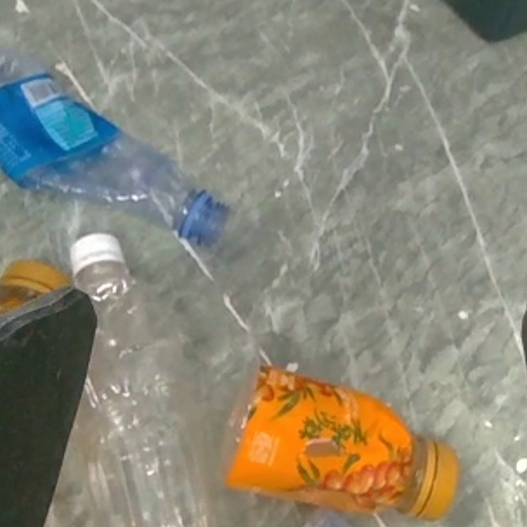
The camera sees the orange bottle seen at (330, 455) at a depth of 35cm.
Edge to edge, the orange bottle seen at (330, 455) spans 6cm.
